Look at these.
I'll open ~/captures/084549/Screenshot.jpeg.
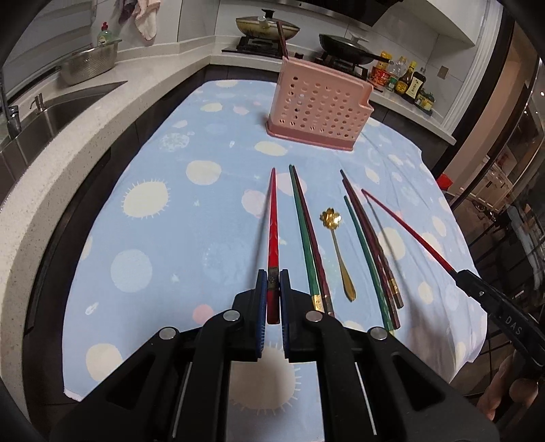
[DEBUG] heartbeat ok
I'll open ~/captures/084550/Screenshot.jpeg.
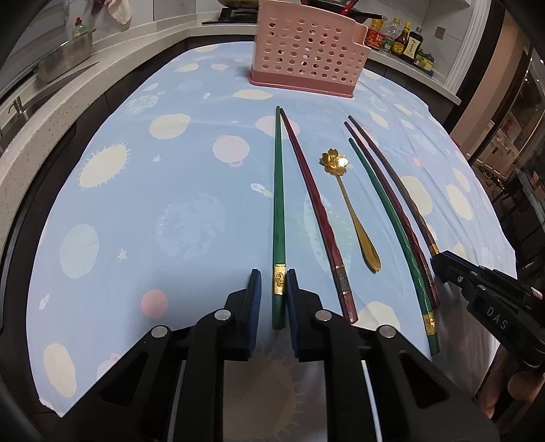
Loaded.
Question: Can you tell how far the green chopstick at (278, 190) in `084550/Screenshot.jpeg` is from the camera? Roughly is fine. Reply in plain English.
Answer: 6 inches or so.

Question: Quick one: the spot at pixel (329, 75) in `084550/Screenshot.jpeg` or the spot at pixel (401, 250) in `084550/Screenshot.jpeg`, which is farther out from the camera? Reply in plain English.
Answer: The spot at pixel (329, 75) in `084550/Screenshot.jpeg` is the more distant one.

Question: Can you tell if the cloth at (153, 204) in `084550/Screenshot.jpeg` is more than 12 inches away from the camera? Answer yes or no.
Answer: No.

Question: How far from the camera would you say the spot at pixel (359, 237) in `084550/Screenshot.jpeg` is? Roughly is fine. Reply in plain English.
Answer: 6 inches or so.

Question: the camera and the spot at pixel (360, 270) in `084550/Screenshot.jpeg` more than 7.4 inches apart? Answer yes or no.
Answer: No.

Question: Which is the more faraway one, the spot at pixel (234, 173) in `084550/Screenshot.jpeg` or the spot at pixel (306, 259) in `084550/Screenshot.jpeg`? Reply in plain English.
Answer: It's the spot at pixel (234, 173) in `084550/Screenshot.jpeg`.

